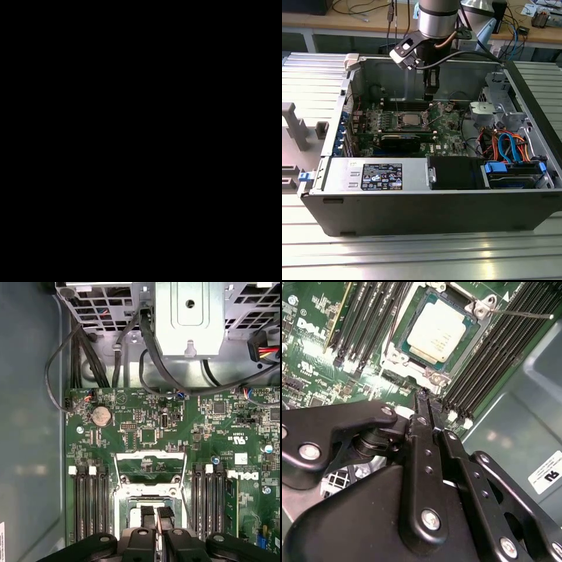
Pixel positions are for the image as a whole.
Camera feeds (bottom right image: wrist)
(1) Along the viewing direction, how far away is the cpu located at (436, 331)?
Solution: 20.4 cm
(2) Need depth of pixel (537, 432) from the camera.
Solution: 18.6 cm
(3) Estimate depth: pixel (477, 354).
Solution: 22.4 cm
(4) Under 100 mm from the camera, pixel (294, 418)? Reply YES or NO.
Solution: YES
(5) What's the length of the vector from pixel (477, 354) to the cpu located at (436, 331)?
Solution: 4.8 cm
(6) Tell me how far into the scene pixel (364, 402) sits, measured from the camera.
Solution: 11.1 cm
